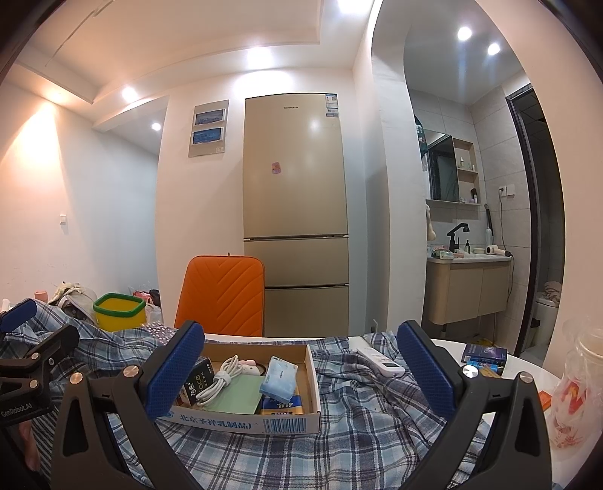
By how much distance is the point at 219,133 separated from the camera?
61.12 inches

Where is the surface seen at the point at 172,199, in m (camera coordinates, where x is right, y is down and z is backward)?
(-1.025, -0.438, -1.599)

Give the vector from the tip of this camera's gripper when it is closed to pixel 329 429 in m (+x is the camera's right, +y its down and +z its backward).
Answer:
(0.033, 0.178, -0.093)

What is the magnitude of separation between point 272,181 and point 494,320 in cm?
206.8

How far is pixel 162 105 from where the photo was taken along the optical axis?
66.20 inches

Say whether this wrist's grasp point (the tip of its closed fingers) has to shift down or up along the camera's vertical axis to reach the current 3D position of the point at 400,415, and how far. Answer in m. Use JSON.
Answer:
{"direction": "down", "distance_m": 0.166}

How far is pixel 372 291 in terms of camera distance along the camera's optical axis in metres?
1.499

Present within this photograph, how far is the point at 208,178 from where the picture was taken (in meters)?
1.587

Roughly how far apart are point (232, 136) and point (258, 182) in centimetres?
79.2

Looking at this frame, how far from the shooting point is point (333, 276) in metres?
1.121

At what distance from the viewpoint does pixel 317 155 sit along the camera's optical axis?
3.548 feet

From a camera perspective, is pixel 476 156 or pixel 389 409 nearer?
pixel 389 409

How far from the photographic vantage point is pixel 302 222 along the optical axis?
3.621ft

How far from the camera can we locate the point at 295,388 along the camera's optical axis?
10.53 inches

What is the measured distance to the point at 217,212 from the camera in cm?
160.7

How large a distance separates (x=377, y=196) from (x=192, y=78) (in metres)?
1.922

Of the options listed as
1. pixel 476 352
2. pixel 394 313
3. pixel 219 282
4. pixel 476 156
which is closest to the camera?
pixel 476 352

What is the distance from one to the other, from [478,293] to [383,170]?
1.015 metres

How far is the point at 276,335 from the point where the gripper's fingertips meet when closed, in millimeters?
1093

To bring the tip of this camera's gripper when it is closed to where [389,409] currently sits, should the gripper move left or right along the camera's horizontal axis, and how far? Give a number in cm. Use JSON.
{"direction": "right", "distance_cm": 11.7}

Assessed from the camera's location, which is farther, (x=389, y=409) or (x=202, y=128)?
(x=202, y=128)

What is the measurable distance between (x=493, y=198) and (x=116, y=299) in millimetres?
2453

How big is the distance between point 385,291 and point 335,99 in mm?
1120

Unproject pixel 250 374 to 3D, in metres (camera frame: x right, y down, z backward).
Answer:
(-0.079, 0.187, -0.320)

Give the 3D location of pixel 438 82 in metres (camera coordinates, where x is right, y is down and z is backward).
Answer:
(1.194, -1.495, -1.319)

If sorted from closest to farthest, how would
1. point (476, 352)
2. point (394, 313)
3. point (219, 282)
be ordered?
point (476, 352) < point (219, 282) < point (394, 313)

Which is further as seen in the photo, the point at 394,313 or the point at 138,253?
the point at 138,253
